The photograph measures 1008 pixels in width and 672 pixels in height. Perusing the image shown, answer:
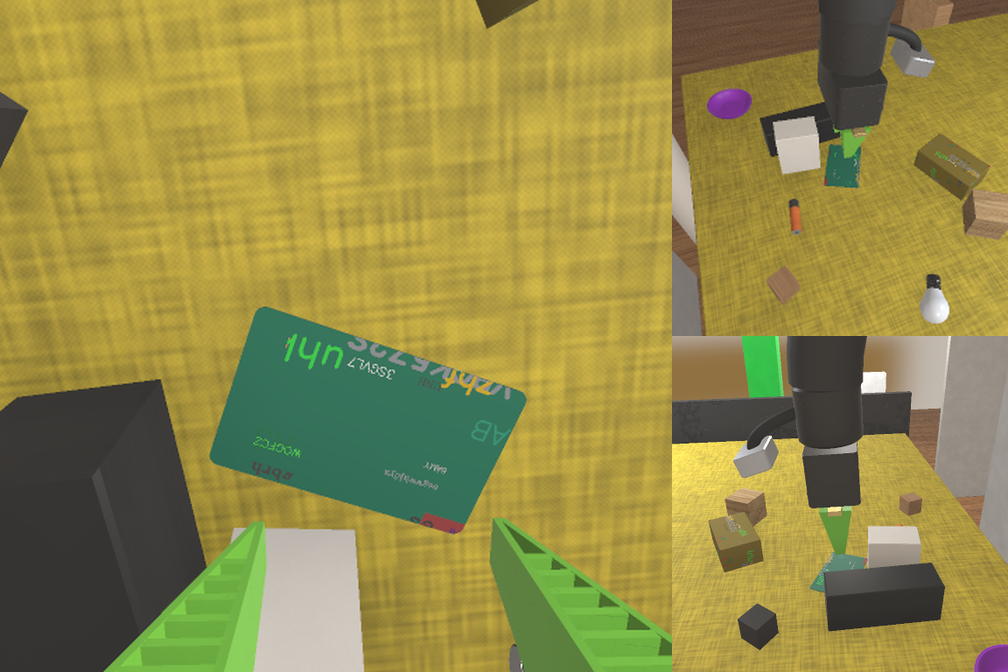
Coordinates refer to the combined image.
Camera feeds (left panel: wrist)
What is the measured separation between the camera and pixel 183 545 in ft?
0.572

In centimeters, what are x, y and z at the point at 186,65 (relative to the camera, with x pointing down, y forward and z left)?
(-6.8, 14.7, 3.7)

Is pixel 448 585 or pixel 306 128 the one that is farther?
pixel 448 585

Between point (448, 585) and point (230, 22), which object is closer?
point (230, 22)

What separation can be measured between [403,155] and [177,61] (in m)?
0.062

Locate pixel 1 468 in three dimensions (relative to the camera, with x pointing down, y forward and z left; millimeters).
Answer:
(30, 132, 75)

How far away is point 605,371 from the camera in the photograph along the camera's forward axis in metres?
0.175

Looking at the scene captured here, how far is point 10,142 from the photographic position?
151mm

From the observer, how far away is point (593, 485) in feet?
0.615

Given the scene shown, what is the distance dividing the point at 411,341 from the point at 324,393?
0.030 meters

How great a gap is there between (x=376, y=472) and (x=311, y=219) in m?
0.081

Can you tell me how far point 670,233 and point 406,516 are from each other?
116mm

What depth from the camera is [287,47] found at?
0.146 m

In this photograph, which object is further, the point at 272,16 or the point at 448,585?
the point at 448,585

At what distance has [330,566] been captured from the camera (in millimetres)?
174

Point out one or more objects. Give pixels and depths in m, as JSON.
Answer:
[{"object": "card", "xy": [363, 421], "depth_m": 0.178}, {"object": "block", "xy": [61, 527], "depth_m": 0.129}]

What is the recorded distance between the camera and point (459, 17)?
144mm

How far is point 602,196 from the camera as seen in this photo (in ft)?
0.519
